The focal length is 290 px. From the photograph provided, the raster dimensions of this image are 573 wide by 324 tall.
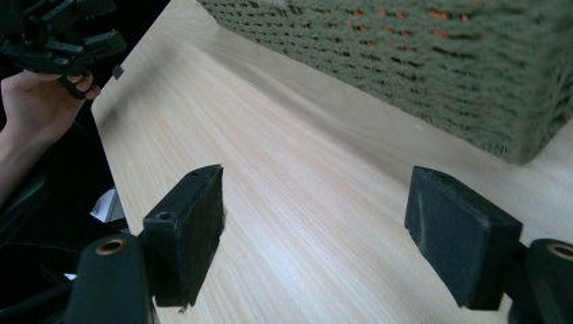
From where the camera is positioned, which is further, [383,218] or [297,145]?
[297,145]

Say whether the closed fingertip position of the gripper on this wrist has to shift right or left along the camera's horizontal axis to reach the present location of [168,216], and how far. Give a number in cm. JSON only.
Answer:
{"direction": "left", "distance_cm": 3.7}

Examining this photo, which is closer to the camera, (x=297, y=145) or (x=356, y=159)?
(x=356, y=159)

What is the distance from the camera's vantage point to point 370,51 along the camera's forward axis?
163 millimetres

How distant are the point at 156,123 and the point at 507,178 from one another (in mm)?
374

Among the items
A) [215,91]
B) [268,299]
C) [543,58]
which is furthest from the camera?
[215,91]

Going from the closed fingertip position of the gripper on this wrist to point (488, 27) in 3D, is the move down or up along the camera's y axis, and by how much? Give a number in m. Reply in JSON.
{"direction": "up", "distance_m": 0.053}

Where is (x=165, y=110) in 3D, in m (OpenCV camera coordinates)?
(-0.158, -0.070, 0.386)

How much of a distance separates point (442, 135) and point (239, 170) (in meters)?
0.163

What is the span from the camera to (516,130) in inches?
4.96

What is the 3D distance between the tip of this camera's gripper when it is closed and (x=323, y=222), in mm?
94

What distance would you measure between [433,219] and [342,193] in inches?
4.46

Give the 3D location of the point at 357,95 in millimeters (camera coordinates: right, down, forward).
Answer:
(55, -52, 225)

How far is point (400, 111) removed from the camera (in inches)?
7.87

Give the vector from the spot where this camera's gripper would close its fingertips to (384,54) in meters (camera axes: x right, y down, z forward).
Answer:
(0.044, -0.066, 0.043)

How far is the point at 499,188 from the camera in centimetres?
15.2

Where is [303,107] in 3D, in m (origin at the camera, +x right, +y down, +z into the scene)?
(0.015, -0.048, 0.251)

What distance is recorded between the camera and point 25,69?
0.361 m

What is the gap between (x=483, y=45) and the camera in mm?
103

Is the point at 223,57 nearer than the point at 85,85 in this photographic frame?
Yes

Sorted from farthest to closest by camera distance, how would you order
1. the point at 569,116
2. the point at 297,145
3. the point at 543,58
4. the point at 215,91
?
the point at 215,91 → the point at 297,145 → the point at 569,116 → the point at 543,58

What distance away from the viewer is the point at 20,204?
419mm

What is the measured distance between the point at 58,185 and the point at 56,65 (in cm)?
20.6

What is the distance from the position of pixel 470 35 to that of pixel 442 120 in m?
0.071

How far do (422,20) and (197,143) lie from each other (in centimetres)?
25.1

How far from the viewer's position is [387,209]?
179 millimetres

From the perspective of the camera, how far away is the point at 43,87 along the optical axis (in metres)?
0.392
